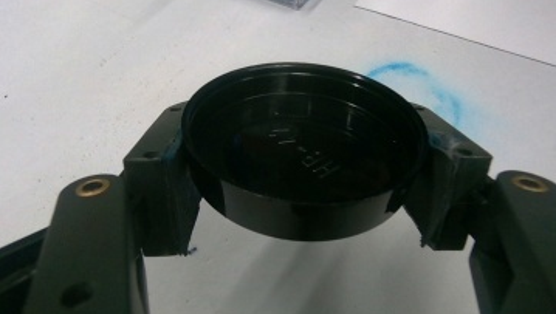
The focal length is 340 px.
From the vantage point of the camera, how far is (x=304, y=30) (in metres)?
0.188

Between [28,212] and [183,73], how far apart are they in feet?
0.322

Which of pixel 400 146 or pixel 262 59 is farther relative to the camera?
pixel 262 59

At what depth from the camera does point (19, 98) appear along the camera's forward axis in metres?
0.186

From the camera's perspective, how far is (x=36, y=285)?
0.169 ft

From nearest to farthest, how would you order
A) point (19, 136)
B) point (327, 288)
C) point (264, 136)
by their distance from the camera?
point (264, 136)
point (327, 288)
point (19, 136)

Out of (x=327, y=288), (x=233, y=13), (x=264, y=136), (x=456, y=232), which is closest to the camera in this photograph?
(x=456, y=232)

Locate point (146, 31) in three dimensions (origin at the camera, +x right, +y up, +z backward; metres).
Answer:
(-0.080, 0.077, -0.202)

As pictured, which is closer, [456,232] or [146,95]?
[456,232]

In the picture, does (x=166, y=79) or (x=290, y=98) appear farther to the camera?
(x=166, y=79)

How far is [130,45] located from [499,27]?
0.206 m

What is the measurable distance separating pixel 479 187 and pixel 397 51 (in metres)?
0.115

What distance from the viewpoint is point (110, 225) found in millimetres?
63

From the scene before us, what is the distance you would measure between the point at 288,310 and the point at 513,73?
0.150m

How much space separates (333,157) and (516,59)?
130 millimetres

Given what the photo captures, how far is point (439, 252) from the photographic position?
0.411 ft

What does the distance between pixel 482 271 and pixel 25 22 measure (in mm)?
283

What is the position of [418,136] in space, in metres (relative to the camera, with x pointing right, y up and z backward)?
(0.037, 0.005, -0.087)

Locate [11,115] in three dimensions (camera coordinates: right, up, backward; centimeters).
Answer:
(-14.5, 2.3, -18.0)

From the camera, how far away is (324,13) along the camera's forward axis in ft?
0.634

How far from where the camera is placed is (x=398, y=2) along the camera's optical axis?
0.191 m

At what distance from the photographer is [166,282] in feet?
0.428

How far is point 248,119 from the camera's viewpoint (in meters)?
0.107
